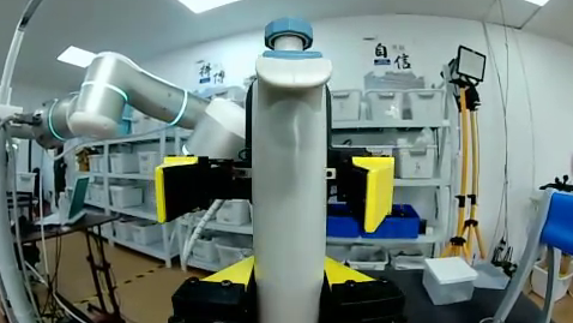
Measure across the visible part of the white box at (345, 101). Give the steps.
Actual size ≈ 22.3 cm
Opposite edges: (345, 90), (345, 120)
Apparent size = 120 - 90 = 30 px
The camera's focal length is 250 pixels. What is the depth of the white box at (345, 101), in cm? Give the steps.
Depth = focal length × actual size / apparent size = 250 × 22.3 / 30 = 185.8 cm
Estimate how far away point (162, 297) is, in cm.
165.8
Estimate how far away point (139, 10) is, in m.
1.900
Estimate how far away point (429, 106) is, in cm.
160.6
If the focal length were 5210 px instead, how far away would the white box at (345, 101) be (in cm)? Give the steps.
Depth = focal length × actual size / apparent size = 5210 × 22.3 / 30 = 3872.8 cm
